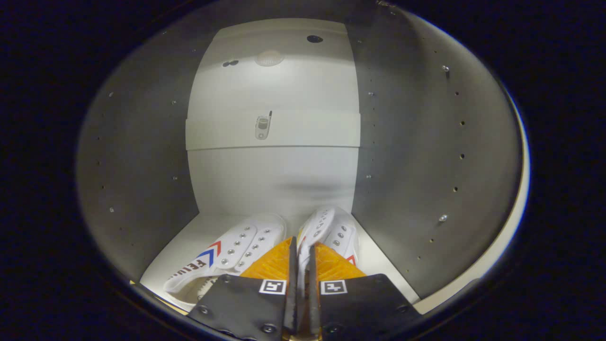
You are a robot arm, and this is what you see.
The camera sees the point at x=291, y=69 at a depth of 0.222 metres.
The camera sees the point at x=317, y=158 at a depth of 0.263 metres.
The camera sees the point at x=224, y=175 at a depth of 0.255 metres.
